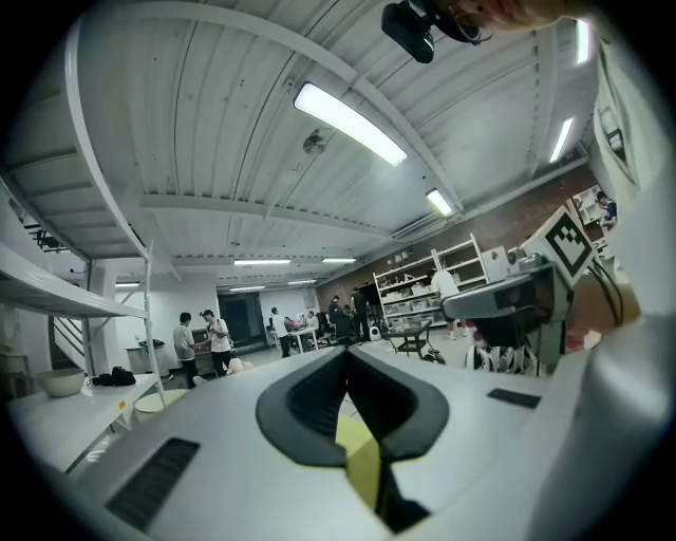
Verify: the spot at 257,172 has smaller depth from the camera than the spot at 346,168.
A. No
B. Yes
B. Yes
Find the distance between the spot at 327,182 and the camera.
A. 11.7 feet
B. 3.9 feet
C. 20.2 feet
D. 6.8 feet
D. 6.8 feet
Which is closer: the spot at 377,320, the spot at 303,235?
A. the spot at 377,320
B. the spot at 303,235
B. the spot at 303,235
From the camera, how far is the spot at 219,343?
A. 17.0 feet
B. 8.3 feet
B. 8.3 feet
Give me the range from the camera to the spot at 477,238.
A. 10.7 feet
B. 5.6 feet
A. 10.7 feet
Estimate the real-world distance between the spot at 377,320 and the spot at 257,172.
A. 33.9 feet
B. 16.6 feet
C. 8.1 feet
B. 16.6 feet
